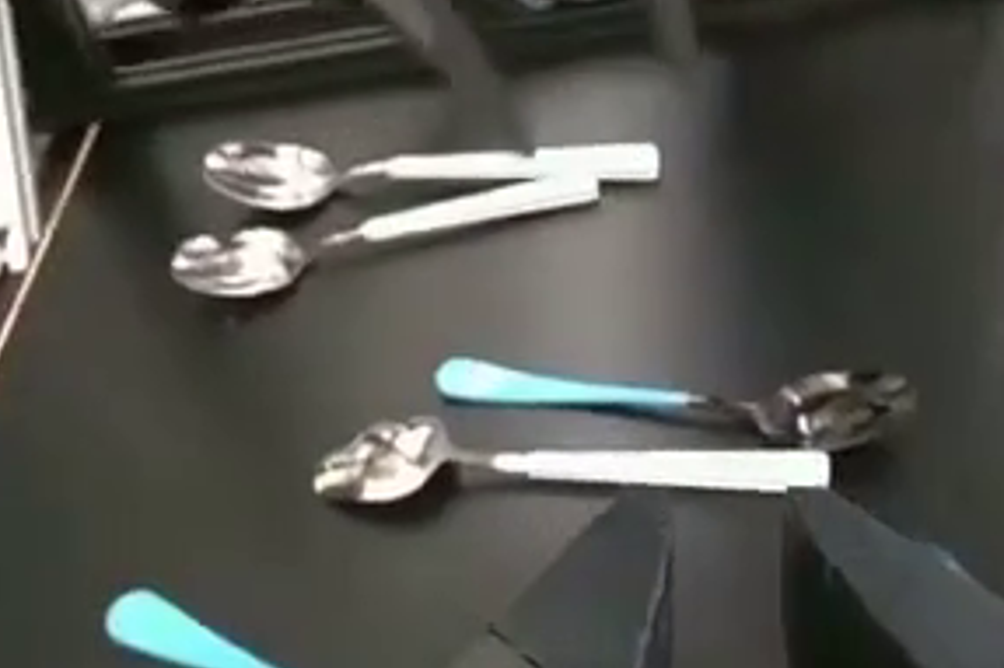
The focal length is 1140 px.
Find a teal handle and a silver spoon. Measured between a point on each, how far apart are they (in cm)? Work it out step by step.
Teal handle: pixel (152, 627), depth ≈ 36.3 cm
Silver spoon: pixel (393, 452), depth ≈ 39.7 cm
Offset across the image ≈ 8.8 cm
Depth offset = 39.7 - 36.3 = 3.4 cm
Straight-line distance = √(offset across the image² + depth offset²) = √(8.8² + 3.4²) = 9.4 cm
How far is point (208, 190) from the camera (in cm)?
53.2
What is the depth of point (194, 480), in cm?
40.8
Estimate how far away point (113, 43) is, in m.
0.59
